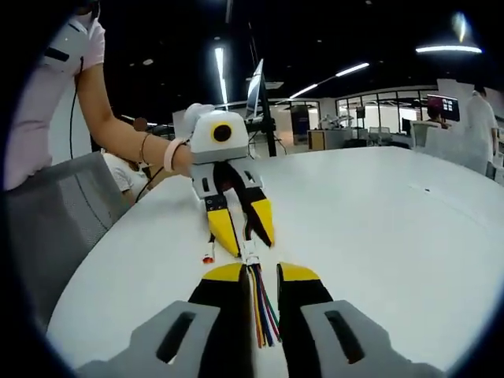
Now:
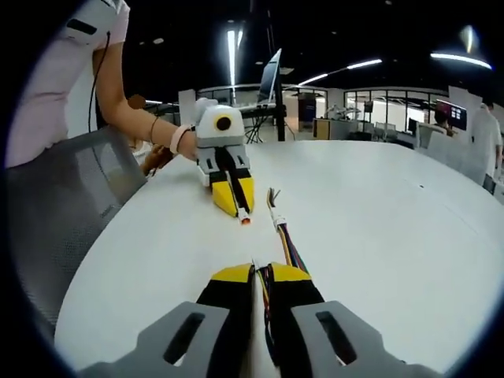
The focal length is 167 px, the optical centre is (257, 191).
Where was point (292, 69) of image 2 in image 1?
[282, 83]
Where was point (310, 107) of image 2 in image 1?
[303, 119]
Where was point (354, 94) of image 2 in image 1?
[346, 101]
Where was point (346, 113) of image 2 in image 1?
[340, 122]
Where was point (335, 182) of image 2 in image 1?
[331, 197]
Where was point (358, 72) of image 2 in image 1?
[347, 79]
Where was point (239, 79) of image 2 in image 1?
[230, 97]
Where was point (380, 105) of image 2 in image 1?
[372, 109]
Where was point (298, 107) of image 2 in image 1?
[292, 121]
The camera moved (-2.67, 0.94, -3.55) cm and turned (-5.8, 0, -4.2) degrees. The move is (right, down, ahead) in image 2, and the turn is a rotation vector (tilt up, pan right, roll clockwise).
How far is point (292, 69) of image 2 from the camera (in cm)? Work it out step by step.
In image 1: (282, 83)
Lens distortion: too large to triangulate
Depth by eye ≈ 429.0 cm
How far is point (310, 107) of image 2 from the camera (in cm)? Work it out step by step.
In image 1: (303, 119)
Lens distortion: too large to triangulate
Depth by eye ≈ 527.1 cm
